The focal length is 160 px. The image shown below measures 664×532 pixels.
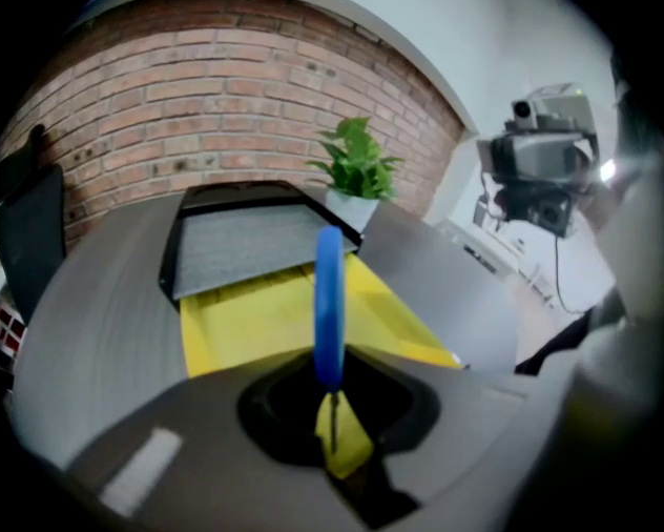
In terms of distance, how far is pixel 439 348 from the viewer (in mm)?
125

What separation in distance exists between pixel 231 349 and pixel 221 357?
0.012m

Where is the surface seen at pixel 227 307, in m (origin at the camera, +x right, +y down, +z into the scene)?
(-0.109, 0.043, 0.145)

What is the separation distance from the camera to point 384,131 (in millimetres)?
555

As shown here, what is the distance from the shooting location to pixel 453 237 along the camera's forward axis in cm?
92.3

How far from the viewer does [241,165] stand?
0.420 metres

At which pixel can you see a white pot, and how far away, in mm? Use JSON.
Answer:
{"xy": [352, 210], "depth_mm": 264}

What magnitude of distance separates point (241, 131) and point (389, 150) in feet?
2.062

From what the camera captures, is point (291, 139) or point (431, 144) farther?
point (431, 144)

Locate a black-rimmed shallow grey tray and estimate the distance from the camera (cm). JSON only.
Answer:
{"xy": [251, 246], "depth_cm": 15.0}

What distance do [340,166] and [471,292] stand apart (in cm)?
37.8

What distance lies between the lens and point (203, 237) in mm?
144

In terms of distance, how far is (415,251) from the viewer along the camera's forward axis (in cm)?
36.4

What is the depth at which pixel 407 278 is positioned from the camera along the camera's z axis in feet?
0.895

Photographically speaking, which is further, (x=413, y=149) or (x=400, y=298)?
(x=413, y=149)

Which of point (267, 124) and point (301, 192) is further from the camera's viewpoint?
point (267, 124)

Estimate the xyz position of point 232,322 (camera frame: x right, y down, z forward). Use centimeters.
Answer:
(-9.7, 5.5, 13.5)

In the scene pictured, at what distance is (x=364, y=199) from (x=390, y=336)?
209mm

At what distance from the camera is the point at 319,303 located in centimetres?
8.4
